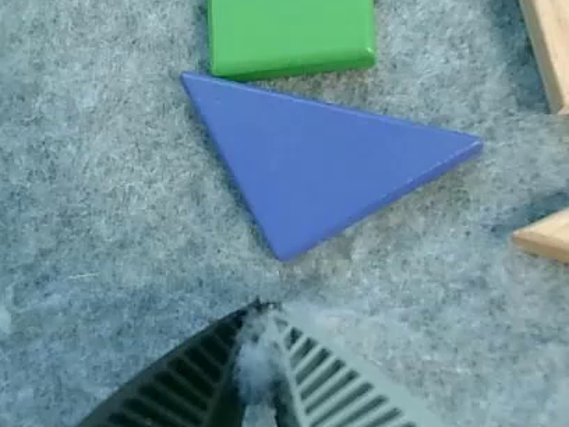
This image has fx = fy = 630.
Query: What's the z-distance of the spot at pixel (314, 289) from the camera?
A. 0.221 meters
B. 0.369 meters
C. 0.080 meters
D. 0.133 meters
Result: D.
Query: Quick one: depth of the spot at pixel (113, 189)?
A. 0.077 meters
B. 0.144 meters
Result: B.
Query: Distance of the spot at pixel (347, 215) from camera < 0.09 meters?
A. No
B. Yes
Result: A.
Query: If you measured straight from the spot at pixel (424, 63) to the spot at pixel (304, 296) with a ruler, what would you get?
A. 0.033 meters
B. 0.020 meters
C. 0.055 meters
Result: C.
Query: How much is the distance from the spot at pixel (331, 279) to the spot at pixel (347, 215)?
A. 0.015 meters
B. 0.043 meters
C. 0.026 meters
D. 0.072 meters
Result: A.
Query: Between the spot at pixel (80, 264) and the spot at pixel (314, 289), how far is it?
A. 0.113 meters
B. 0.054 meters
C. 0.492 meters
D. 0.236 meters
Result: B.
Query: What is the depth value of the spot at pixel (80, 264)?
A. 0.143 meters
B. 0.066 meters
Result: A.
